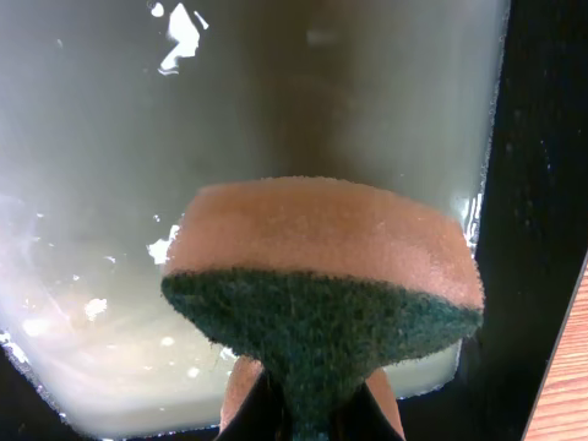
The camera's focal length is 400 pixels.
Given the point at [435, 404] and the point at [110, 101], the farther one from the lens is the point at [435, 404].
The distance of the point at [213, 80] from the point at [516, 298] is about 0.11 meters.
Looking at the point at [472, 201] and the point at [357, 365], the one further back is the point at [472, 201].
